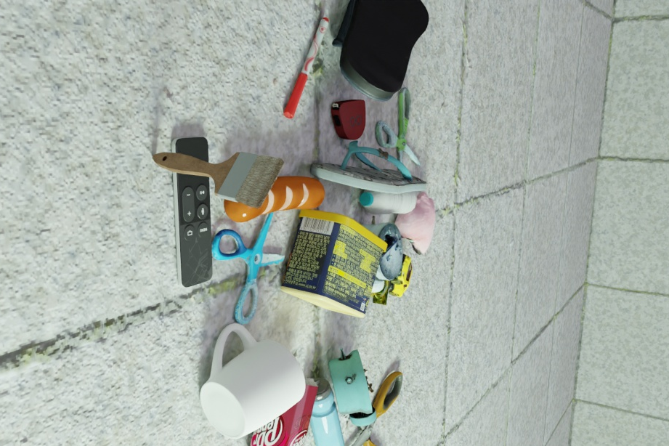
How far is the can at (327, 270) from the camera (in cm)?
84.9
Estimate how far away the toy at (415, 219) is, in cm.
108.3
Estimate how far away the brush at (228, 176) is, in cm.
57.0
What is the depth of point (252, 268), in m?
0.74
